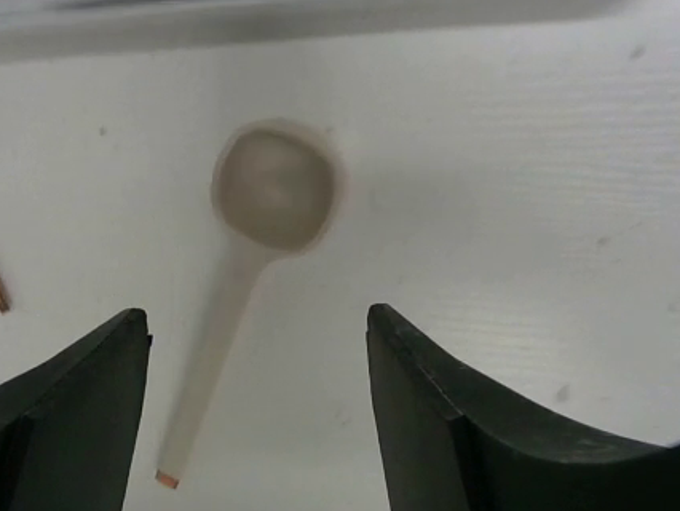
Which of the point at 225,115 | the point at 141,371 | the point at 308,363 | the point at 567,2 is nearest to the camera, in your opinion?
the point at 141,371

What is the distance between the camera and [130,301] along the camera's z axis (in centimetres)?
26.6

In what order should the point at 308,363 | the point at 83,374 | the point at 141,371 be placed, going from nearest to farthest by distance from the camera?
the point at 83,374 < the point at 141,371 < the point at 308,363

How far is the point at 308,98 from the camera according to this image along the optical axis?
231mm

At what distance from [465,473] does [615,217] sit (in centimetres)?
17.8

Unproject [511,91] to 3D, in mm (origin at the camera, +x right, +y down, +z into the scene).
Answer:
(58, -56, 221)

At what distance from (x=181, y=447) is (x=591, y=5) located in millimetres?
238

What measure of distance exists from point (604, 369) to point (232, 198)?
0.149 m

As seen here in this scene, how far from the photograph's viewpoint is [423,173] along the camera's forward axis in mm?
232

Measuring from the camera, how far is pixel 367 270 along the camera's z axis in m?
0.245

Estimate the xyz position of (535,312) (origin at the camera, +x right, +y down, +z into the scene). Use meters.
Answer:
(0.071, 0.021, 0.240)

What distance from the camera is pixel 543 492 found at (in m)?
0.052

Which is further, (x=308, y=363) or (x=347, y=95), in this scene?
(x=308, y=363)

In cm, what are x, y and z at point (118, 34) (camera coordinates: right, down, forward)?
(-8.6, -8.6, 23.5)

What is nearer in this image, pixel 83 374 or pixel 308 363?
pixel 83 374

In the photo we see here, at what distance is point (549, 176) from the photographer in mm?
226

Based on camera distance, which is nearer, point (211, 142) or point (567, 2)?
point (567, 2)

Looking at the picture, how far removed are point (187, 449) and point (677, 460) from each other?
0.266 m

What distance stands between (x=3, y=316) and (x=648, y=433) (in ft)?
0.896

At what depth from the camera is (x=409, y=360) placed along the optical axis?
107 mm

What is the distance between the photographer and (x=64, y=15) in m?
0.195

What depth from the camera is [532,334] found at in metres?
0.242

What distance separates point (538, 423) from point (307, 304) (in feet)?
0.575
